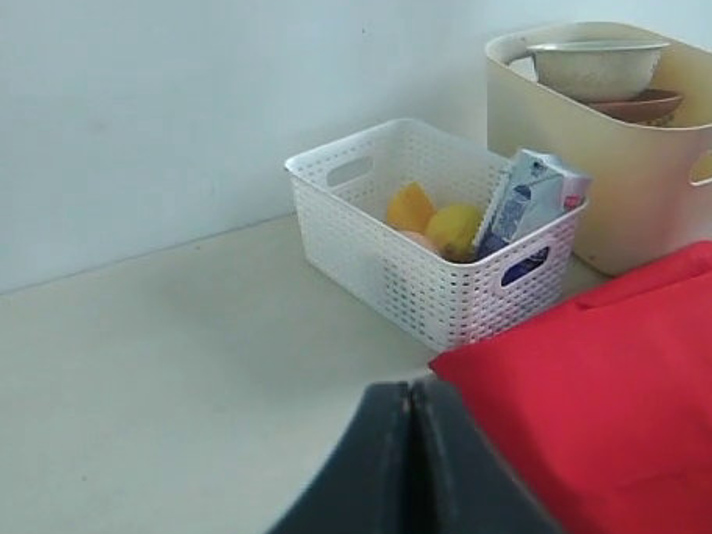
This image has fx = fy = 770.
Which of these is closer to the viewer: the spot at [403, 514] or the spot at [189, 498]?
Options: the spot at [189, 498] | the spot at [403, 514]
the spot at [403, 514]
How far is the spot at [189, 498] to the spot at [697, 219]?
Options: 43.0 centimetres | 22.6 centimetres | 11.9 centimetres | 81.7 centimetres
43.0 centimetres
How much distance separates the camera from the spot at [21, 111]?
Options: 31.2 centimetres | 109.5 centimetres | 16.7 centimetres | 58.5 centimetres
58.5 centimetres
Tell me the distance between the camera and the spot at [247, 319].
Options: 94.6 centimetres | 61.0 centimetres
61.0 centimetres
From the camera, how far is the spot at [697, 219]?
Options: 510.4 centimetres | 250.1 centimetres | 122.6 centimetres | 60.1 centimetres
60.1 centimetres
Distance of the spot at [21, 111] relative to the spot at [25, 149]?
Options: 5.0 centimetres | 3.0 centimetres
3.0 centimetres
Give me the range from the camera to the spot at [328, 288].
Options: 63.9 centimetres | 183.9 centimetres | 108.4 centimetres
63.9 centimetres
